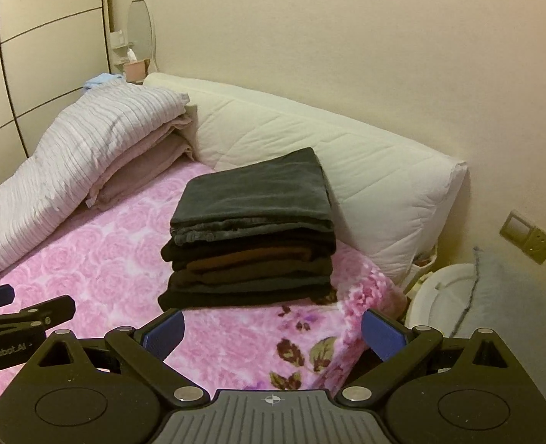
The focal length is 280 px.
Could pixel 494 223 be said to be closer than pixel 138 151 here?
Yes

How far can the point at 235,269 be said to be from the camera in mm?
522

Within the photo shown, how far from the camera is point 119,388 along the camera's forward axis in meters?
0.051

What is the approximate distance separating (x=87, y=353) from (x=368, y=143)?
2.111 feet

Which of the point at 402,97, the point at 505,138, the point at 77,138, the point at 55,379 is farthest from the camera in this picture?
the point at 77,138

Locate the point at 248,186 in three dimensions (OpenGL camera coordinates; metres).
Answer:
(-0.049, 0.072, -0.577)

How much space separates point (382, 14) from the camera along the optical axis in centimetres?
51.6

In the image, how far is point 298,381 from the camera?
0.435m

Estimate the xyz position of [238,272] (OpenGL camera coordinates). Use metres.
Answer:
(-0.063, -0.093, -0.522)

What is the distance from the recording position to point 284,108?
747mm

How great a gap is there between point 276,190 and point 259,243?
0.372 feet

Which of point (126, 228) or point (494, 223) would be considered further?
point (126, 228)

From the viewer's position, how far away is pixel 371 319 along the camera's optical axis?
0.112 meters

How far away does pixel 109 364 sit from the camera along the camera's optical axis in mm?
73

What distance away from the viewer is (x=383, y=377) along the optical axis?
0.198 feet

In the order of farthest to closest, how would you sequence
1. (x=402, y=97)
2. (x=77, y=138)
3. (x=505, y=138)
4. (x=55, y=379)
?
(x=77, y=138), (x=402, y=97), (x=505, y=138), (x=55, y=379)

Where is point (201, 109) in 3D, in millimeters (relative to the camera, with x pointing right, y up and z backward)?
(-250, 398, -932)

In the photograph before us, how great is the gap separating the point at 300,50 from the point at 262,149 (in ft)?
1.053

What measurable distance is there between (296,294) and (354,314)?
12.7 cm

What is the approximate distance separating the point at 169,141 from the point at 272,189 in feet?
1.994

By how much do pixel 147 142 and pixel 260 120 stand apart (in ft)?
1.308

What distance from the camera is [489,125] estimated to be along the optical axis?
47.9 centimetres

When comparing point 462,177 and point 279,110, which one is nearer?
point 462,177
